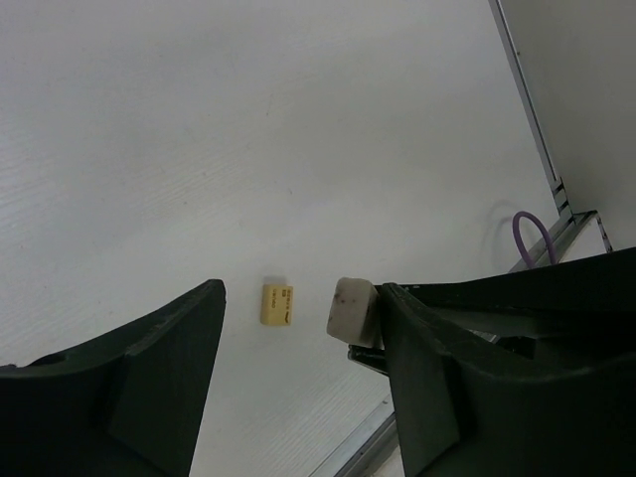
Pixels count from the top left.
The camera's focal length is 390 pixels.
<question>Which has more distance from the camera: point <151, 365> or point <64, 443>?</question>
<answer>point <151, 365></answer>
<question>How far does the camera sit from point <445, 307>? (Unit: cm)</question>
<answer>13.7 centimeters</answer>
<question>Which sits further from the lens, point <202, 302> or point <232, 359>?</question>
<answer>point <232, 359></answer>
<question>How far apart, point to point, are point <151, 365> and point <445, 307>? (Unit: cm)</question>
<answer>9.8 centimeters</answer>
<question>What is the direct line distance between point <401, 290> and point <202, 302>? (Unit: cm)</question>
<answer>6.6 centimeters</answer>
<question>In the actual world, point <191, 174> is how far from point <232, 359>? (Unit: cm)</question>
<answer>14.3 centimeters</answer>
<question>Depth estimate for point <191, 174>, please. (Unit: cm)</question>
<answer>28.7 centimeters</answer>
